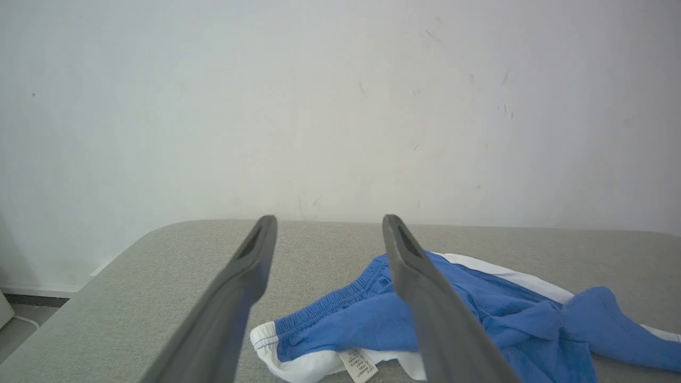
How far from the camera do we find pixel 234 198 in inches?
23.27

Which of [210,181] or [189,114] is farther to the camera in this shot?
[210,181]

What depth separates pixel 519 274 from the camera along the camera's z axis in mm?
280

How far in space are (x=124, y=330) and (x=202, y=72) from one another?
43.6 centimetres

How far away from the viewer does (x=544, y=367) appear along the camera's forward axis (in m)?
0.208

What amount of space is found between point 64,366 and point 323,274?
0.269 meters

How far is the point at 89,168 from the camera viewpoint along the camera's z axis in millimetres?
558

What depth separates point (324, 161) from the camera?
55.3 centimetres

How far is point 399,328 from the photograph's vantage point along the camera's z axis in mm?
225

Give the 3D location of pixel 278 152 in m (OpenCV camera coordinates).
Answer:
(-0.128, -0.109, 0.544)

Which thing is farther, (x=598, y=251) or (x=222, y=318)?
(x=598, y=251)

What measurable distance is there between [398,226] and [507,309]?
0.682 feet

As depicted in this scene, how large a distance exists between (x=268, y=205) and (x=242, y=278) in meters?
0.541

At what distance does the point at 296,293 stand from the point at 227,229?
0.222 m

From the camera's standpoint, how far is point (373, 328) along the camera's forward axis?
0.222 metres

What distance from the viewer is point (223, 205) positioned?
600 millimetres

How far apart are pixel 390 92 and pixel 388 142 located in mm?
95

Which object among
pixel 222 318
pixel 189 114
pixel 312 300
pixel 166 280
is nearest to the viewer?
pixel 222 318

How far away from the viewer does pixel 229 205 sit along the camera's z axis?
1.968 feet

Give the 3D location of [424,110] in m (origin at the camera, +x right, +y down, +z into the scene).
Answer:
(0.164, -0.183, 0.507)

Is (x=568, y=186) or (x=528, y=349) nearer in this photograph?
(x=528, y=349)

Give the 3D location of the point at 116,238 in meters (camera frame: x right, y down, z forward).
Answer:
(-0.567, 0.086, 0.643)

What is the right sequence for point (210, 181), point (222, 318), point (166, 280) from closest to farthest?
point (222, 318)
point (166, 280)
point (210, 181)
